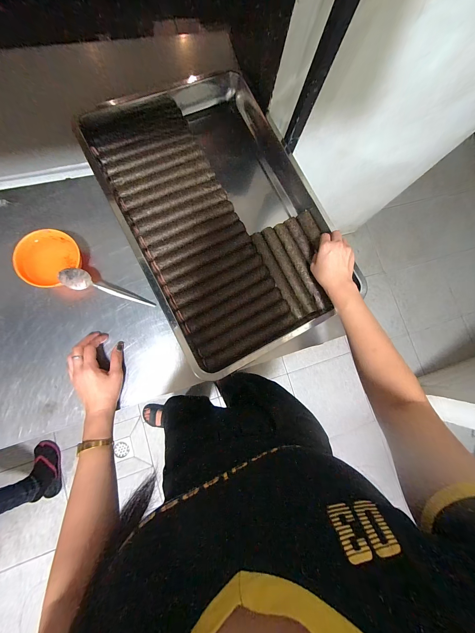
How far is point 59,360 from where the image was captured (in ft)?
1.448

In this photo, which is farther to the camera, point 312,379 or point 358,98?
point 312,379

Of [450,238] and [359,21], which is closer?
[359,21]

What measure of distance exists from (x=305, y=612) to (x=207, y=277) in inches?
17.04

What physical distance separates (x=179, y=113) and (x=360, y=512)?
2.321 feet

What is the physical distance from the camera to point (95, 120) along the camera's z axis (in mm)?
469

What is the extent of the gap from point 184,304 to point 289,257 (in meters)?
0.242

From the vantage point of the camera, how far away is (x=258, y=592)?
140 millimetres

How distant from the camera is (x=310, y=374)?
4.381 ft

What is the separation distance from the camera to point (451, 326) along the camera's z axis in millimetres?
1443

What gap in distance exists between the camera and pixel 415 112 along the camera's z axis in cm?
64.9

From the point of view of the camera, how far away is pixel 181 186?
0.499 metres

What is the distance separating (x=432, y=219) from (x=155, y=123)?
1.732m

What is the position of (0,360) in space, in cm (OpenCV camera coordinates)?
(-44.1, 8.2, 43.9)

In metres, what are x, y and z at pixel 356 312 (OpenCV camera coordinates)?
(0.198, -0.007, 0.393)

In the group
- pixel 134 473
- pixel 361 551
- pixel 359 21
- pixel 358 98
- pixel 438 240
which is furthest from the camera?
pixel 438 240

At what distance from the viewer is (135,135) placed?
0.492 metres

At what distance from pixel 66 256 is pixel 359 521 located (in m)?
0.567

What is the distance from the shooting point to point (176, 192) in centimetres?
49.4

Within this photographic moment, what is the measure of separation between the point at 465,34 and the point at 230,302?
75.7 cm

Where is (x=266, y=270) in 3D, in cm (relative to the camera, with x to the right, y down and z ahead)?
(6.1, -9.5, 49.1)

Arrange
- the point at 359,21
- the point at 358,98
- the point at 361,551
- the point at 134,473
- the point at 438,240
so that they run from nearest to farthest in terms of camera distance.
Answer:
the point at 361,551
the point at 359,21
the point at 358,98
the point at 134,473
the point at 438,240

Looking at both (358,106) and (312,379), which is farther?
(312,379)
